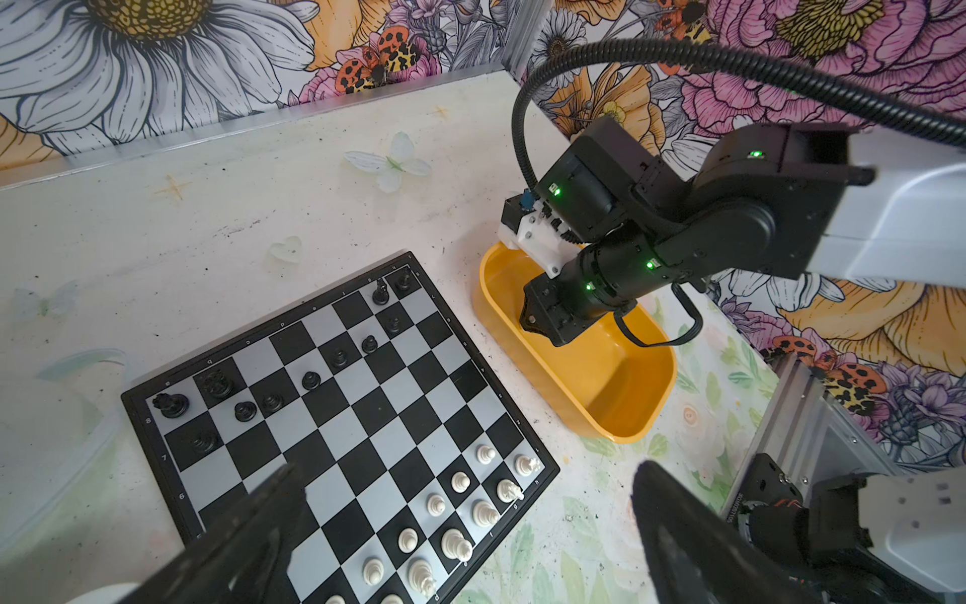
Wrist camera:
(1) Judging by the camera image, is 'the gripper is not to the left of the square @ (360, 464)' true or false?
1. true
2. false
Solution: 1
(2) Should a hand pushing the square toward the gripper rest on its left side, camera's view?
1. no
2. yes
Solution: 2
